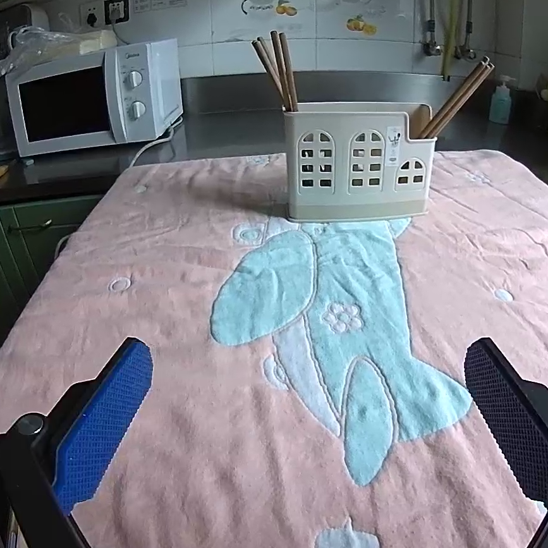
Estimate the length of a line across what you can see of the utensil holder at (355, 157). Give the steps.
Real size ≈ 18.9 cm
Opposite edges: (287, 163), (432, 159)
Apparent size = √((432 - 287)² + (163 - 159)²) = 145 px
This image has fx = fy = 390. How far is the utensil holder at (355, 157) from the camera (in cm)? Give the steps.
Depth = focal length · real size / apparent size = 390 · 18.9 / 145 = 50.8 cm
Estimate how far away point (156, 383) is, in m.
0.275
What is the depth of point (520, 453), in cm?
7.2
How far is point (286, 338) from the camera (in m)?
0.328
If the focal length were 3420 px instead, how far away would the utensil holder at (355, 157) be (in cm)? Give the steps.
Depth = focal length · real size / apparent size = 3420 · 18.9 / 145 = 445.8 cm
